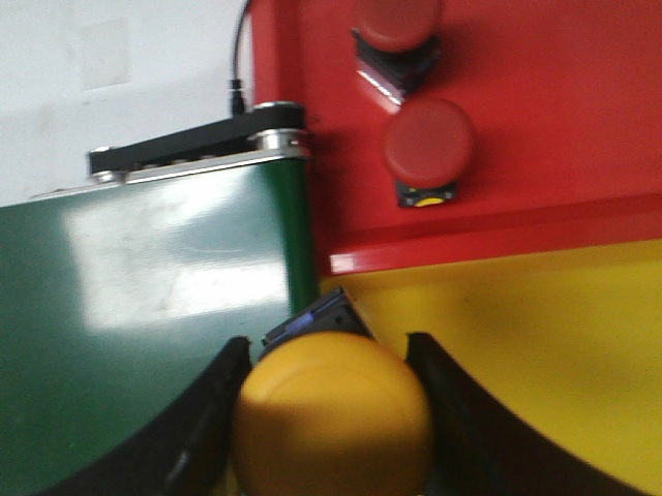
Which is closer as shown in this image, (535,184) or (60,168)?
(535,184)

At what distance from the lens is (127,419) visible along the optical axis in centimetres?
22.5

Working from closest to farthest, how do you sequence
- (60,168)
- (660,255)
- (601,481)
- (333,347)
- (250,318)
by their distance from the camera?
(601,481) → (333,347) → (250,318) → (660,255) → (60,168)

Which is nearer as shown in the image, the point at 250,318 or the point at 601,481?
the point at 601,481

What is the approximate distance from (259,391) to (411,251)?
0.171 m

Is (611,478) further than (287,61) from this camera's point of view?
No

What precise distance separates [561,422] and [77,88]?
33.6cm

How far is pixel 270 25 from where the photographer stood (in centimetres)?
26.9

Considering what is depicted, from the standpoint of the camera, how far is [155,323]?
226 mm

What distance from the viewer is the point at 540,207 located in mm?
272

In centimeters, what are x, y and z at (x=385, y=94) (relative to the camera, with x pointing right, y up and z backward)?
(3.2, 8.0, -28.7)

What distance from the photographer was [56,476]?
0.744 ft

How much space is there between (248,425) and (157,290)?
0.154 m

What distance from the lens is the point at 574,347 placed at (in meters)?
0.268

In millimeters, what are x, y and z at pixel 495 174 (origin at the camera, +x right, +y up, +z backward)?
(91, 34, -277)

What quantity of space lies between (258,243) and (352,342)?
13.6 centimetres

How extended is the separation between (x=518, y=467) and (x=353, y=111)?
0.806 feet

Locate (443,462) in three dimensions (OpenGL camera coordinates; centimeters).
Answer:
(1.9, -3.8, -8.5)

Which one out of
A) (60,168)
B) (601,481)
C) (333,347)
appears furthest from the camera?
(60,168)

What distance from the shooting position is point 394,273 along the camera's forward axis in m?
0.275

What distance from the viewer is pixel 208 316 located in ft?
0.733

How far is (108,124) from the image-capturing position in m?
0.311

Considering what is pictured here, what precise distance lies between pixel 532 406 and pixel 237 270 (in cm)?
17.0
